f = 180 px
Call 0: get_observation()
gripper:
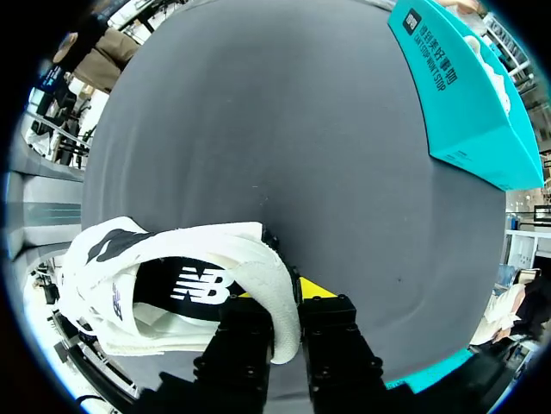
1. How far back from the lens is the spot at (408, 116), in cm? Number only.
18.3
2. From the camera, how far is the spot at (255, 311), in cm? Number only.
8.1
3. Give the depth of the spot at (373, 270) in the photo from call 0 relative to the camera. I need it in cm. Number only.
18.6
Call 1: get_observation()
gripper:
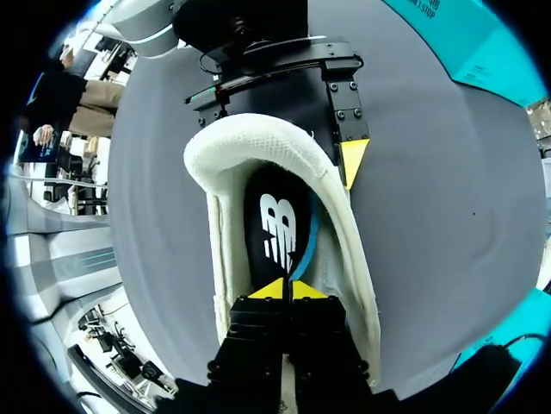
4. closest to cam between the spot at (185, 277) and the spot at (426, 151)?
spot at (426, 151)
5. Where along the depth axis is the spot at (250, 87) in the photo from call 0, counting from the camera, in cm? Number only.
18.7
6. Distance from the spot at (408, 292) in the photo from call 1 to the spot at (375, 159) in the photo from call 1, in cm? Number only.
13.6
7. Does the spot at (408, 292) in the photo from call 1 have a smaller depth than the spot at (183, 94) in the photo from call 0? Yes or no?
yes
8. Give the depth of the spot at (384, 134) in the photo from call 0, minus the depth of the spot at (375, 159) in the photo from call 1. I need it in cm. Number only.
4.1
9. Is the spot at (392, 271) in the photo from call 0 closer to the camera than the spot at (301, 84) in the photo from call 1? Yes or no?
no
